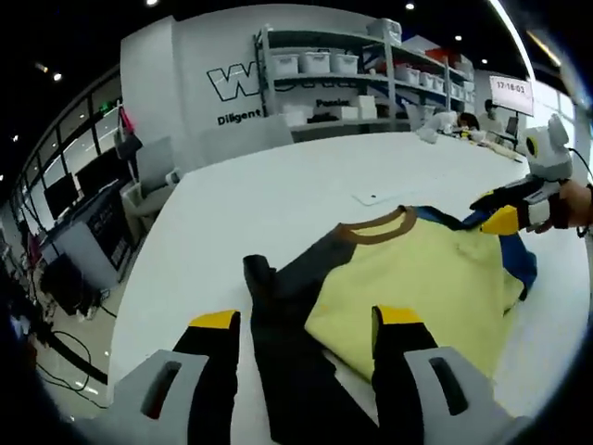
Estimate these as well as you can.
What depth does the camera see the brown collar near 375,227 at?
0.283 meters
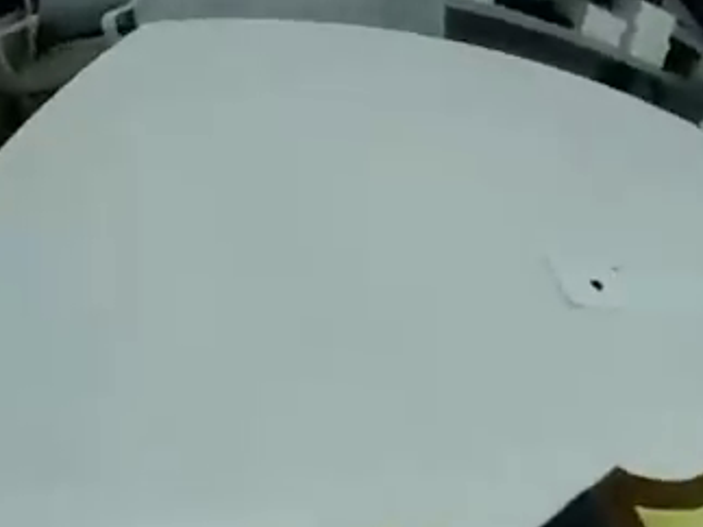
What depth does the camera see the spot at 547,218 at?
0.335 meters
